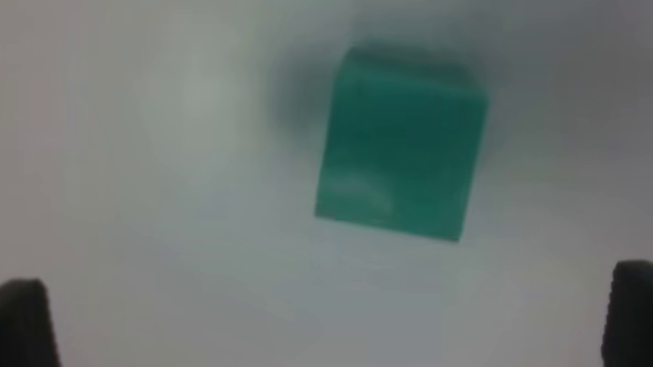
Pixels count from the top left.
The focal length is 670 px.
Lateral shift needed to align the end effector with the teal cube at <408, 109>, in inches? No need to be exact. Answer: Best guess: 1 inch right.
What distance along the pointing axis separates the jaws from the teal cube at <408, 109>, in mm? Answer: It's 58 millimetres.
